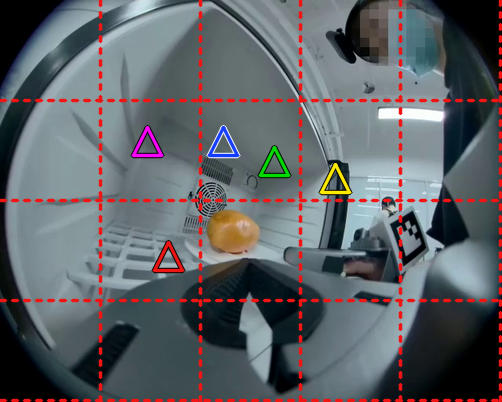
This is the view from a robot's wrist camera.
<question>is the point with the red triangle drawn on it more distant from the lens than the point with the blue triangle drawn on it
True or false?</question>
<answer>false</answer>
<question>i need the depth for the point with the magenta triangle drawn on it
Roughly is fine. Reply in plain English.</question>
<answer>It's 16 centimetres away.</answer>
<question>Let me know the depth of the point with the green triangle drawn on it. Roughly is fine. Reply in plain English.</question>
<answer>30 centimetres from the camera.</answer>
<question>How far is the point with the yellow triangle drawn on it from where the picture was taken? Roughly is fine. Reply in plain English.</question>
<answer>Approximately 27 centimetres.</answer>
